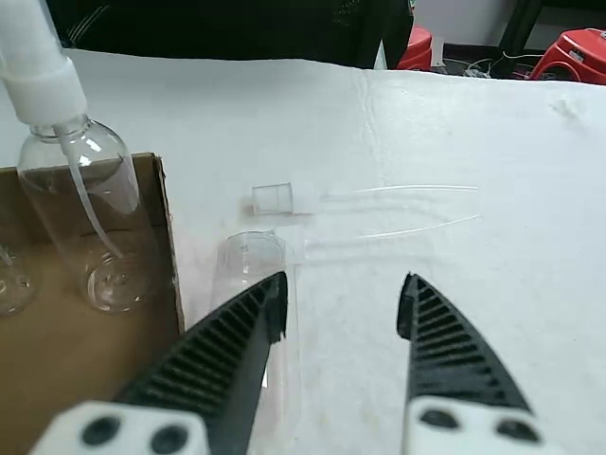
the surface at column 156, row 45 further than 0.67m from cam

No

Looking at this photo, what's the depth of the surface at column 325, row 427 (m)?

That's 0.19m.

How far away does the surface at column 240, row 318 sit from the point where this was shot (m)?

Depth: 0.11m.

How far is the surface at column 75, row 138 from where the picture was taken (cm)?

Roughly 15cm.

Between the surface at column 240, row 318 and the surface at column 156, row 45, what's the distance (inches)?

approx 19in

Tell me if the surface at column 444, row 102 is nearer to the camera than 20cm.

No

